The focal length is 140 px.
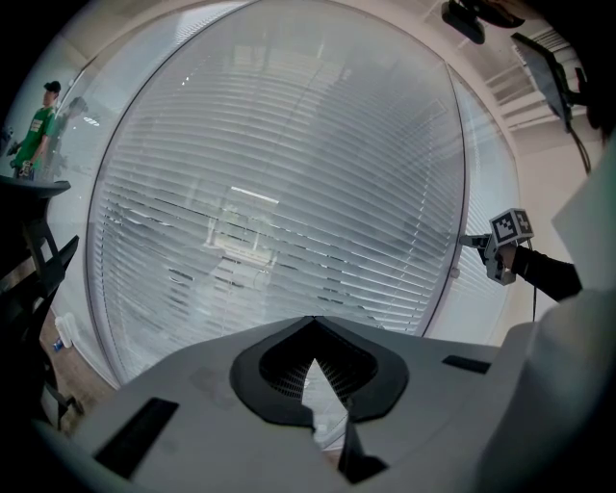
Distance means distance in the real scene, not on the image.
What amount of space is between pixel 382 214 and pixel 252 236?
262 millimetres

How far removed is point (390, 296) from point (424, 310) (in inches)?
6.42

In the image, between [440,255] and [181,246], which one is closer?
[181,246]

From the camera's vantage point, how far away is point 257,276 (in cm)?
25.0

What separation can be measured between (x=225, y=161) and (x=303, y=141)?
0.494 feet

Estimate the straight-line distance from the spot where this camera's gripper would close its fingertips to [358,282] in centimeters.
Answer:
20.2

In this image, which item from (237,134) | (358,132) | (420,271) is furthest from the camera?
(420,271)

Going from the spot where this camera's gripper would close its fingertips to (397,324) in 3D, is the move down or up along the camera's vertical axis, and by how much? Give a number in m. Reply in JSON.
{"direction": "down", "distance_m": 0.155}

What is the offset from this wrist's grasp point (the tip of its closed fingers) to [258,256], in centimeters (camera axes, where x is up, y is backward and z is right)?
(3.5, -13.7, -10.0)

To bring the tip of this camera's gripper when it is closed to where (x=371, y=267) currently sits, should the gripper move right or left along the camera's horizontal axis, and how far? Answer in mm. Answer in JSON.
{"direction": "right", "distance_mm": 119}

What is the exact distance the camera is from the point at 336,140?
0.253m

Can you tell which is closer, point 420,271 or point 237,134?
point 237,134

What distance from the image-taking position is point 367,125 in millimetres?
261

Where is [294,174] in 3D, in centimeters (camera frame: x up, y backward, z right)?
(12.9, -24.6, -3.0)

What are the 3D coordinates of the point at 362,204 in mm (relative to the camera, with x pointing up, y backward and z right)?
(83, -275, 103)

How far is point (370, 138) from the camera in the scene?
0.265 metres

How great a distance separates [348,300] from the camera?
0.288m

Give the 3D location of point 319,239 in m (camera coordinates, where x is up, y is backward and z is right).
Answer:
(0.013, -0.265, 0.016)

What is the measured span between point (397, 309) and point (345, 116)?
1.546ft

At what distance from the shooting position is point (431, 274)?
33.3 cm

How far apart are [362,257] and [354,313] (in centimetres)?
12.5

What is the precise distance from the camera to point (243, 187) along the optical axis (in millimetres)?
232

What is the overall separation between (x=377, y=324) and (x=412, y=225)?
0.826 feet

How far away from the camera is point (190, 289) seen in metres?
0.226

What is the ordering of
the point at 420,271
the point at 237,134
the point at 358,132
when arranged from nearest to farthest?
the point at 237,134
the point at 358,132
the point at 420,271

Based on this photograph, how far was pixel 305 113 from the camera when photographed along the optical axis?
0.769 ft

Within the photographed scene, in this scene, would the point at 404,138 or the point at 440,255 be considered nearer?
the point at 404,138
